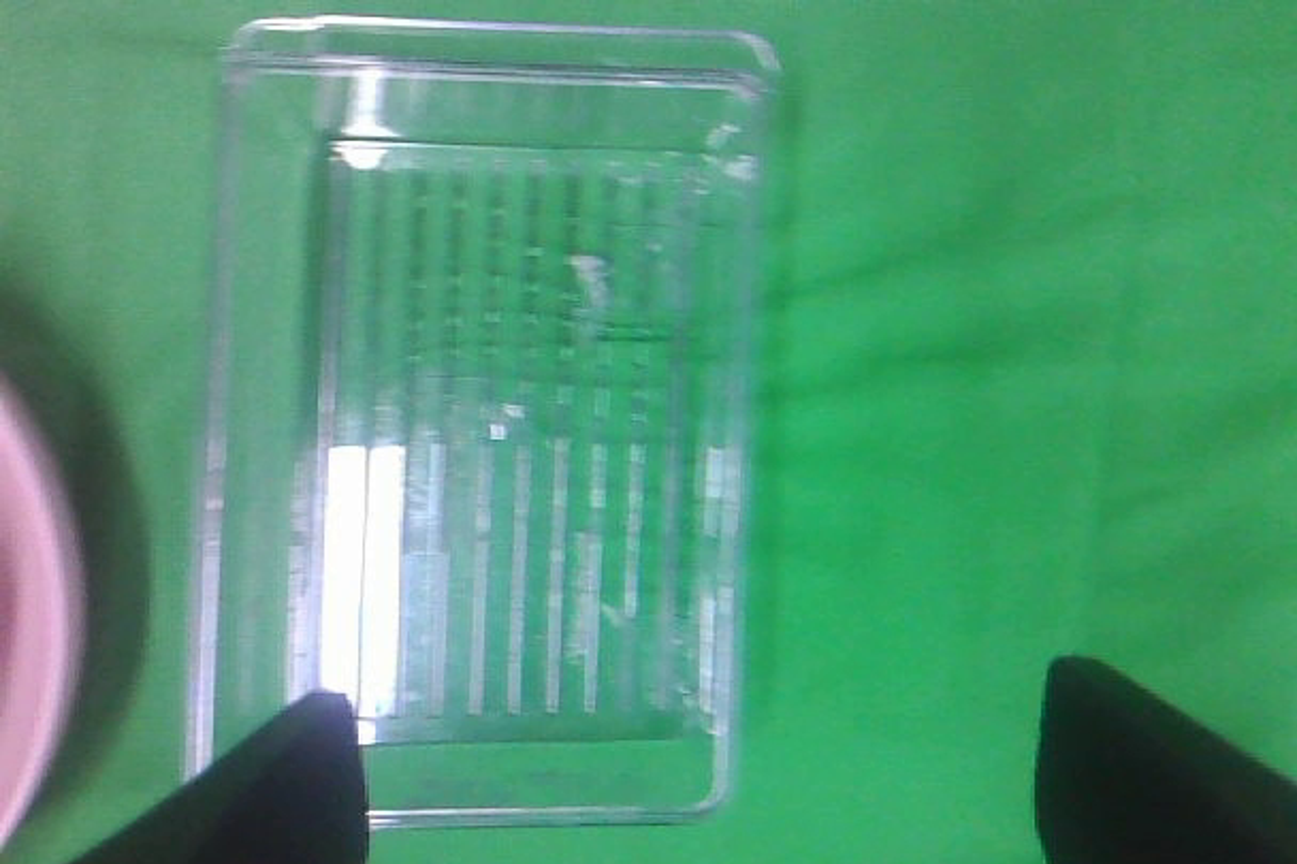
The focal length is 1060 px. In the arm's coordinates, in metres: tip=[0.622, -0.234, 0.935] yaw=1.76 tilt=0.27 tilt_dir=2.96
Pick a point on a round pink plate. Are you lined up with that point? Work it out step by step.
Round pink plate: pixel (39, 566)
Going straight down, the gripper lands at: (600, 504)
Offset right in the picture ≈ -0.153 m
Offset up in the picture ≈ -0.016 m
Picture right, in the arm's axes = (cos(yaw), sin(yaw)) = (cos(1.76), sin(1.76)) = (-0.188, 0.982)
Picture up, in the arm's axes = (-sin(yaw), cos(yaw)) = (-0.982, -0.188)
Move = offset right × picture right + offset up × picture up = -0.153 × (-0.188, 0.982) + (-0.016) × (-0.982, -0.188) = (0.044, -0.147) m
Goal = tip + move = (0.622, -0.234) + (0.044, -0.147) = (0.666, -0.381) m
Distance to move = √(0.044² + (-0.147)²) = 0.153 m
Lined up (within 0.02 m)? 0.153 ≥ 0.02, so no
